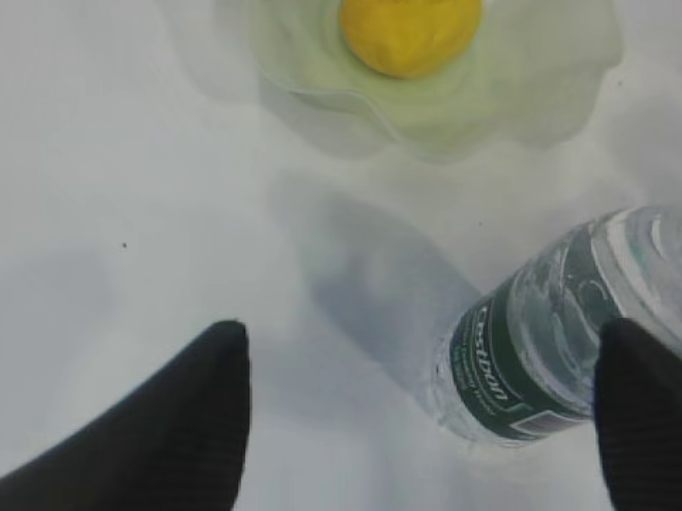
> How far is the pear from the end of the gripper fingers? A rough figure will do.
0.24 m
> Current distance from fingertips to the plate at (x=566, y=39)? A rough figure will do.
0.31 m
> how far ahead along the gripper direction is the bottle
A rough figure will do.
0.07 m
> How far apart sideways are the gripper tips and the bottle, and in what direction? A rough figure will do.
0.06 m right
